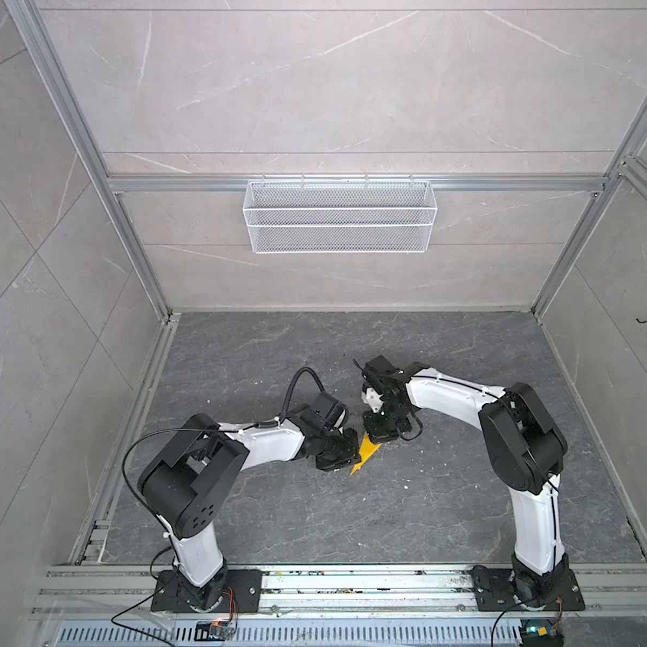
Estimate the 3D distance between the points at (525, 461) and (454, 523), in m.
0.37
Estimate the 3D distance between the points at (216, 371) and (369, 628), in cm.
70.2
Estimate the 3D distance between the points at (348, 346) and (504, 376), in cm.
43.9
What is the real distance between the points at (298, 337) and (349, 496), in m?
0.49
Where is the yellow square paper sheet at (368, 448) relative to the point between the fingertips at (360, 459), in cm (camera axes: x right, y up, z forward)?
2.1, 1.7, 2.9
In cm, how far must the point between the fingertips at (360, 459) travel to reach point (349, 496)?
8.5
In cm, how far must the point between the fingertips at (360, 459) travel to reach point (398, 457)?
9.2
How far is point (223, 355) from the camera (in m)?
1.12
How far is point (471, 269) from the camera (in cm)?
116.4
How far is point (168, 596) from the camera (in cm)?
74.0
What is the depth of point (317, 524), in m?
0.83
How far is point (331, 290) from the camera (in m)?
1.22
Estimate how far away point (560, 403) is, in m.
1.03
